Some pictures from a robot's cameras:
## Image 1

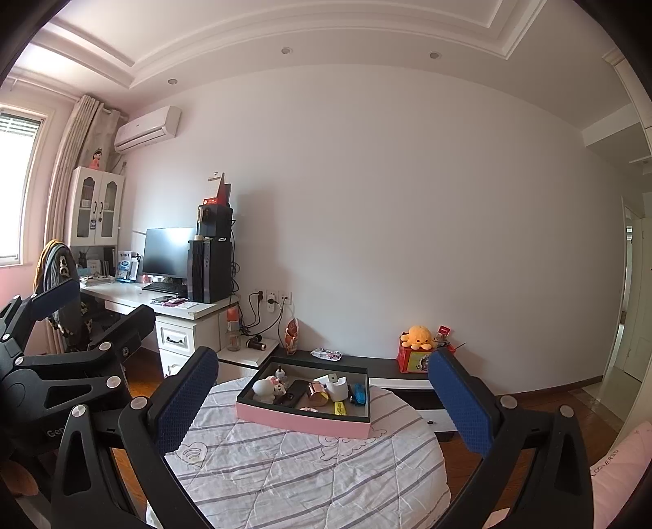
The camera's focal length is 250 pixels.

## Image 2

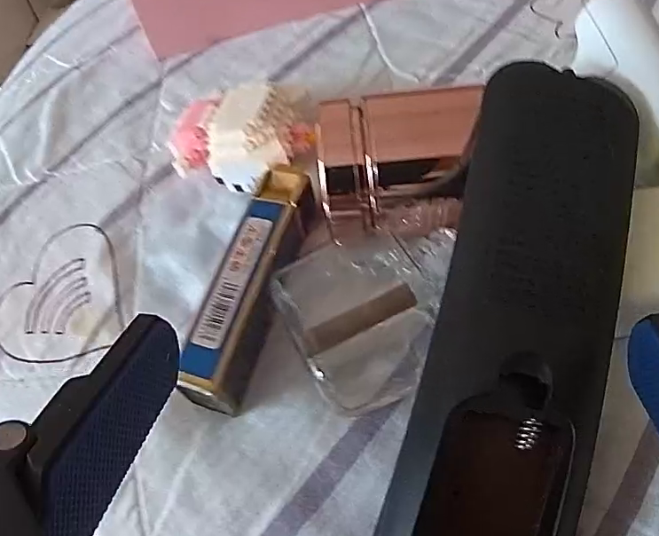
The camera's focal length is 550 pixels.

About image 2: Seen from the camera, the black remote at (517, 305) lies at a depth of 0.4 ft.
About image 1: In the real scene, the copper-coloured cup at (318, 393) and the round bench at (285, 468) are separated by 0.7 ft, point to point.
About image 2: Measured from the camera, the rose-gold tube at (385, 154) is 0.5 ft away.
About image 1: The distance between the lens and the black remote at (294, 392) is 1.9 ft.
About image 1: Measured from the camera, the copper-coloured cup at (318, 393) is 1.8 ft away.
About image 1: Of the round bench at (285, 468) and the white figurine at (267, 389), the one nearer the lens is the round bench.
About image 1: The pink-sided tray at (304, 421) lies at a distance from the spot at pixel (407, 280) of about 4.1 ft.
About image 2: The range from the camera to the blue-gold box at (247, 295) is 0.5 ft.
